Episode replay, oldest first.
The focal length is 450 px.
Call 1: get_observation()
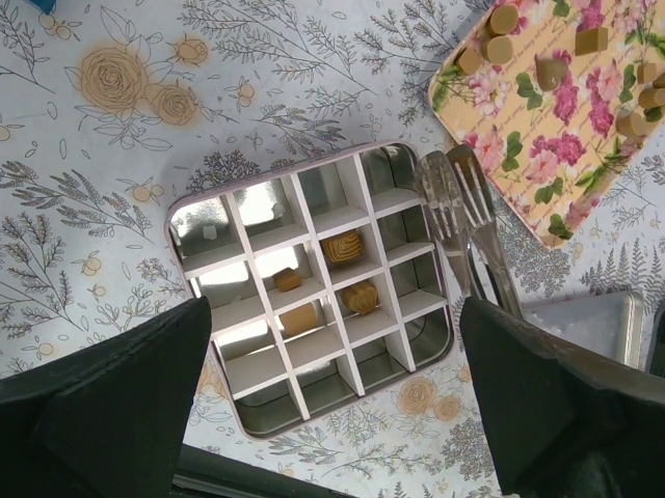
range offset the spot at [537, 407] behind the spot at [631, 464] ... 3 centimetres.
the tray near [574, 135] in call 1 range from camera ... 42 centimetres.
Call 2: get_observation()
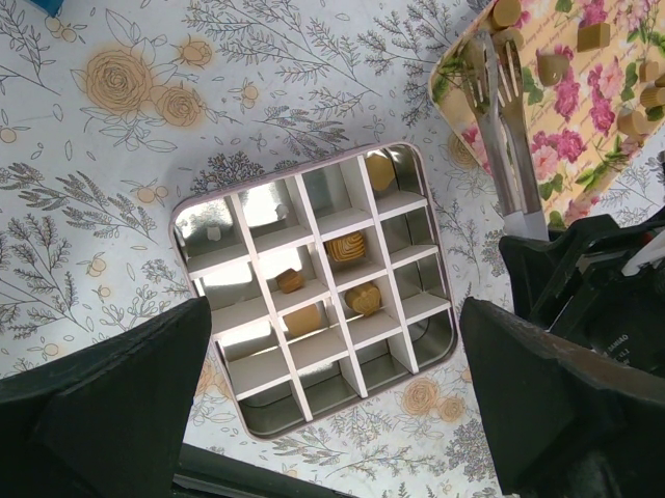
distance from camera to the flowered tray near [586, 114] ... 42 centimetres.
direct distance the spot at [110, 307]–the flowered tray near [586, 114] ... 45 centimetres.
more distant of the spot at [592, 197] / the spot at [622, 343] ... The spot at [592, 197].
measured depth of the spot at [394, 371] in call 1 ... 36 centimetres.
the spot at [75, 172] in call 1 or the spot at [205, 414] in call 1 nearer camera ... The spot at [75, 172] in call 1.
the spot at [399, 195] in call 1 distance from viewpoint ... 34 centimetres.
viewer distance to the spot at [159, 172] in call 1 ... 32 centimetres.
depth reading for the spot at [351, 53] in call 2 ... 35 centimetres.
